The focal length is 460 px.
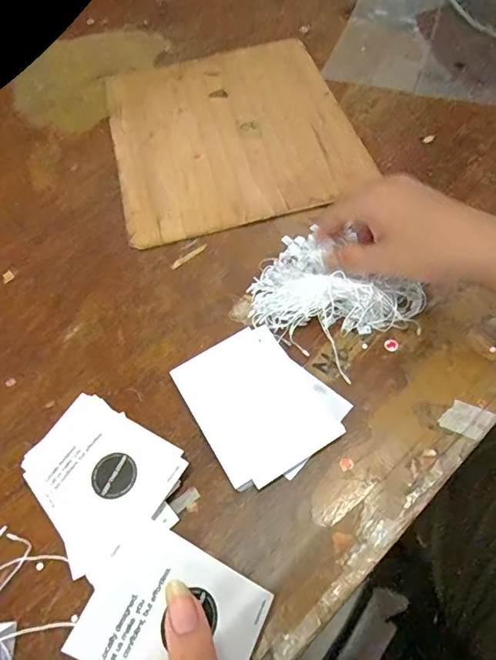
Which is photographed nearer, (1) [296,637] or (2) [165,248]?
(1) [296,637]

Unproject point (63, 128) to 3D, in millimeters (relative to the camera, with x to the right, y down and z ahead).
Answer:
(-210, -230, 527)

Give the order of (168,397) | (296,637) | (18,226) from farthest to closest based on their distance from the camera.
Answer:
(18,226)
(168,397)
(296,637)

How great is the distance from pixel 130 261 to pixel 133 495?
21.4 centimetres

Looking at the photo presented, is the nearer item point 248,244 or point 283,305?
point 283,305

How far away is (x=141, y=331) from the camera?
0.38 meters

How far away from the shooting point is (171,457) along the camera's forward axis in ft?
1.00

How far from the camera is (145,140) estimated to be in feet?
1.63

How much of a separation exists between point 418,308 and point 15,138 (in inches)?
18.90

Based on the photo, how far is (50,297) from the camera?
1.333ft

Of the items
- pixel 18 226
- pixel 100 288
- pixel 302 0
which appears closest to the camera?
pixel 100 288

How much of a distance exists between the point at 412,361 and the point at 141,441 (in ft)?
0.67

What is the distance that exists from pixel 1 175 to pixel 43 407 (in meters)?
0.29

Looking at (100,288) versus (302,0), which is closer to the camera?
(100,288)

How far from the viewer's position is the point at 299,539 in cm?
29.2

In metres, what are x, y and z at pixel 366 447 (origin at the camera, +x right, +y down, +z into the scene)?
(0.081, 0.080, 0.316)

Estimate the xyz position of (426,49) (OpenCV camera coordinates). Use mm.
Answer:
(217, -341, 563)

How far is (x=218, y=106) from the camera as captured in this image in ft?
1.70

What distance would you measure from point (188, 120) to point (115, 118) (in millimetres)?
86

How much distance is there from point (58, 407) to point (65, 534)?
0.10 meters

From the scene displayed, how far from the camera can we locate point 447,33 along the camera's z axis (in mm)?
573

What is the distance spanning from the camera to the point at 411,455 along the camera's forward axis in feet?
1.02

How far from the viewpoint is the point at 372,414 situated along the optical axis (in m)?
0.33
